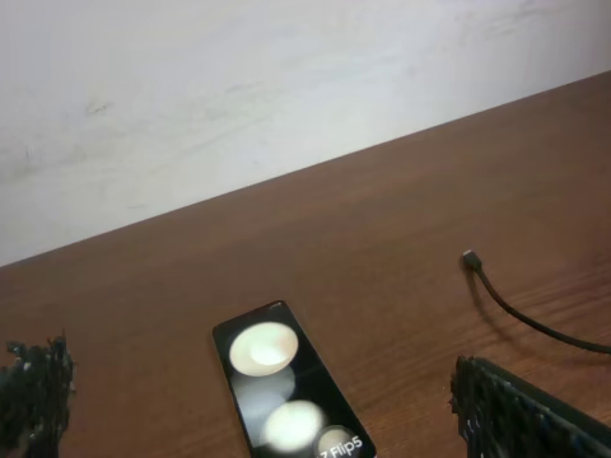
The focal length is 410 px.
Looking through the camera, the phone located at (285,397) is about 292 millimetres away.
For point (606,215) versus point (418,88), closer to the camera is point (606,215).
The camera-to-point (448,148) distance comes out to 615 millimetres.
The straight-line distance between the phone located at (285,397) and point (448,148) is 456 millimetres.
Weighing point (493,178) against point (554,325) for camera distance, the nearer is point (554,325).
